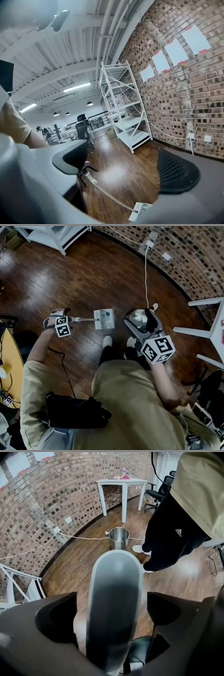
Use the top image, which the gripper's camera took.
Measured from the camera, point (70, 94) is 4.18m away.
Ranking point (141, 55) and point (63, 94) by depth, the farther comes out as point (63, 94).
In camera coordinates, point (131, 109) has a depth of 2.01m.
